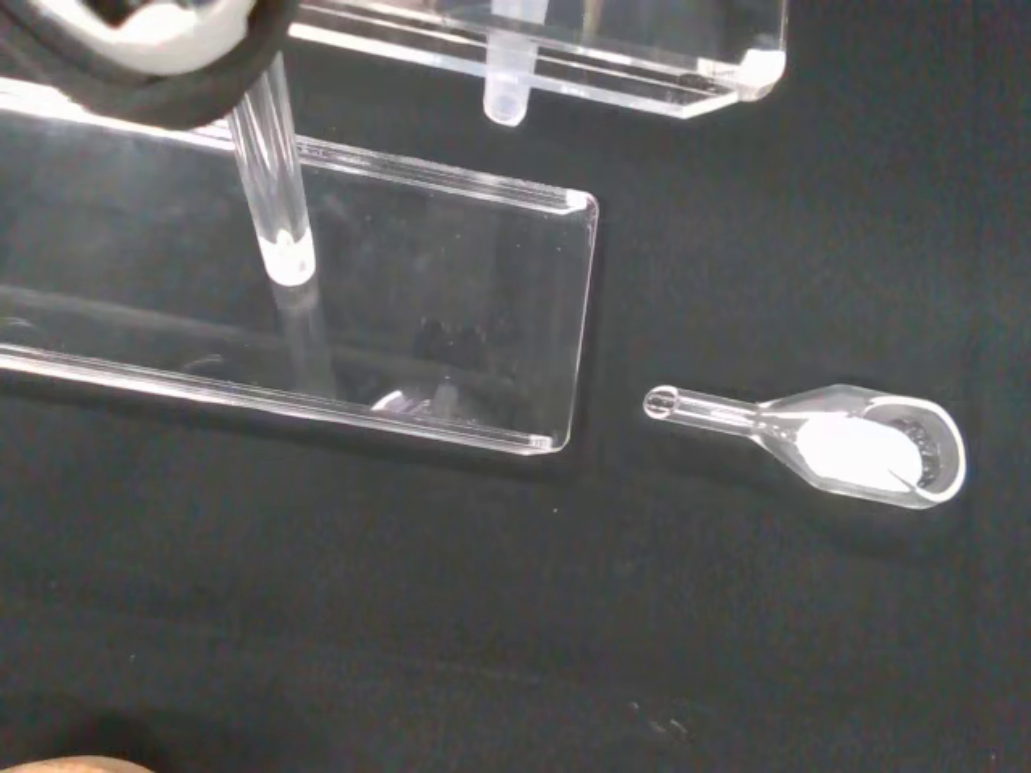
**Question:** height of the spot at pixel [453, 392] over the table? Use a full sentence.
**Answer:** Relative to the table, the height of the spot at pixel [453, 392] is 0.0 in.

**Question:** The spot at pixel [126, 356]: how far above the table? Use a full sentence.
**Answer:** The spot at pixel [126, 356] is 0.0 in above the table.

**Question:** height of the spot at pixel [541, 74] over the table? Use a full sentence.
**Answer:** Measured up from the table, the spot at pixel [541, 74] is at 7.1 in.

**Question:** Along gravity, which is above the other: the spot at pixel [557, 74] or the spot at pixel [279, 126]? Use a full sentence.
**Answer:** The one that's higher is the spot at pixel [557, 74].

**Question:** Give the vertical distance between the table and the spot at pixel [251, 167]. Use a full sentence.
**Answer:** The spot at pixel [251, 167] is 3.0 in above the table.

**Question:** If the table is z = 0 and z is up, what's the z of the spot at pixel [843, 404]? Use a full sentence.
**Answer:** The spot at pixel [843, 404] is 0.6 in above the table.

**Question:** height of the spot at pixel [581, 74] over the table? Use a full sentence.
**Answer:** The spot at pixel [581, 74] is 7.1 in above the table.

